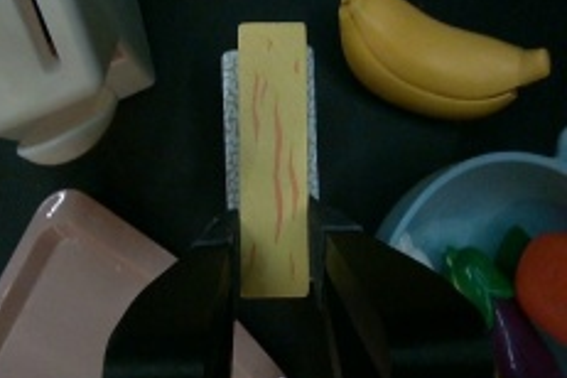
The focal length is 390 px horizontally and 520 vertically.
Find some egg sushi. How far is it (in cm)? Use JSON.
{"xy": [271, 123], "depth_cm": 12.6}
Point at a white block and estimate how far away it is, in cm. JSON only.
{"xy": [25, 1], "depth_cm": 8.2}
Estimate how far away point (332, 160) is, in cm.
18.7
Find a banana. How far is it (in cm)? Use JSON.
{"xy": [443, 50], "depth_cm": 16.7}
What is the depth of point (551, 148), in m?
0.189
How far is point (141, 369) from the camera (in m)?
0.071
